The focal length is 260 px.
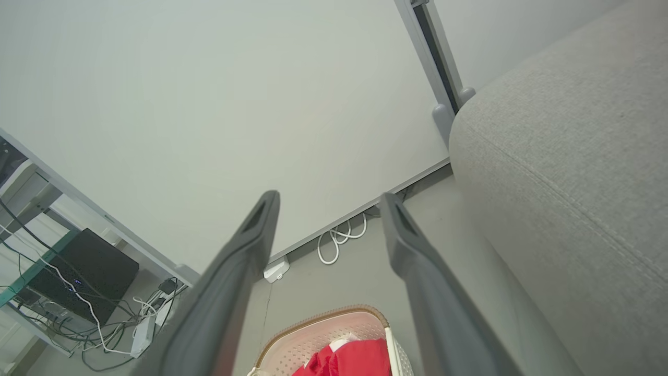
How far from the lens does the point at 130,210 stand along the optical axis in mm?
735

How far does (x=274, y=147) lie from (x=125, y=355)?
4.021 feet

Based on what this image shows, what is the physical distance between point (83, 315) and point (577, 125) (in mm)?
2087

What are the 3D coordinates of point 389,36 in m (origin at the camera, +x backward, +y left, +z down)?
(-0.569, -0.130, -0.337)

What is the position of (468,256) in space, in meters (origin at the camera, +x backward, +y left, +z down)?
(-0.581, -0.314, 0.161)

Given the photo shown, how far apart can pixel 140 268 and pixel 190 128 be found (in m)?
1.76

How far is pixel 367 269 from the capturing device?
71.5 cm

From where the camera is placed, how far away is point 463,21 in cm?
56.6

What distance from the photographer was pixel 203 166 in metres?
0.69

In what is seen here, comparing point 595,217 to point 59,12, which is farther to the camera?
point 59,12

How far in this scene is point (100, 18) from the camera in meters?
0.50

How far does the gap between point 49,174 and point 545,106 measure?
1.07 metres

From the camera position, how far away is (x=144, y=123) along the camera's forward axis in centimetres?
61.5

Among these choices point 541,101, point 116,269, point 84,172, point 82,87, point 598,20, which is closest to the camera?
point 541,101

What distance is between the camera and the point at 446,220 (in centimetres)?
68.8

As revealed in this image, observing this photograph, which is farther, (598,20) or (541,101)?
(598,20)

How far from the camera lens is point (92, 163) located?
0.65m

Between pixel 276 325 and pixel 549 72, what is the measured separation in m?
0.83

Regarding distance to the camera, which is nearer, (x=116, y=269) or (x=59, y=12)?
(x=59, y=12)

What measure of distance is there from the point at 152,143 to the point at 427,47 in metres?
0.72

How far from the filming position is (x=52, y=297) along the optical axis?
124.2cm

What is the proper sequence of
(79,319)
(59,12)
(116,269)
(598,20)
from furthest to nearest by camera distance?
(116,269)
(79,319)
(59,12)
(598,20)

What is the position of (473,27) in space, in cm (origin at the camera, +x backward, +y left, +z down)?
(-57.5, -32.7, -36.7)
